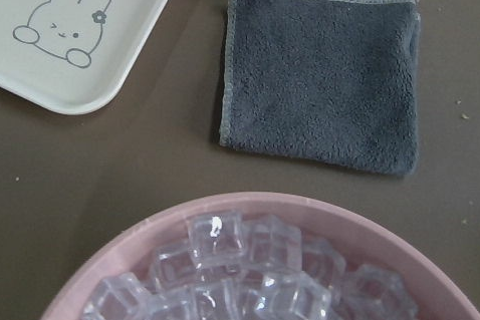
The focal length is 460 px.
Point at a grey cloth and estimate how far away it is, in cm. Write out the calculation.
Pixel: (320, 72)
Edge pixels: (224, 76), (415, 82)
Apparent size = √((415 - 224)² + (82 - 76)²) = 191 px
Real size ≈ 12.0 cm
Depth = focal length × real size / apparent size = 460 × 12.0 / 191 = 28.9 cm
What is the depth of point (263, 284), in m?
0.214
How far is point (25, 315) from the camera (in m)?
0.270
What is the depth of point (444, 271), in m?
0.275
